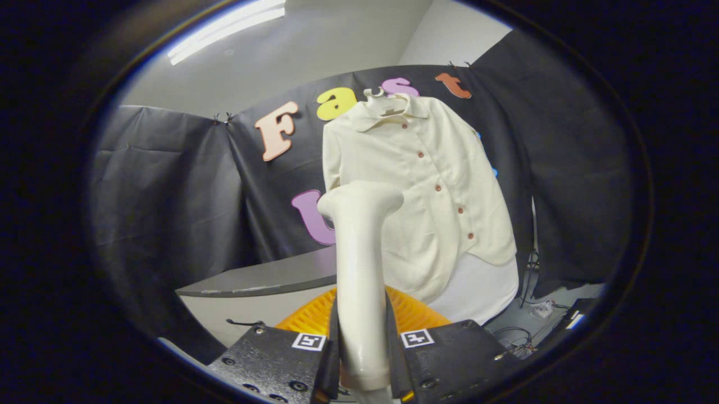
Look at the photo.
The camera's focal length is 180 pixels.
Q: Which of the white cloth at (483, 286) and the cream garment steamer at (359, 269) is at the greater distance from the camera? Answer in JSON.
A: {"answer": "white cloth"}
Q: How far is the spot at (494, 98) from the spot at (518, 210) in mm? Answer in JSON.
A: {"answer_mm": 774}
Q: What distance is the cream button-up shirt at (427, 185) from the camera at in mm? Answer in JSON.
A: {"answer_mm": 406}
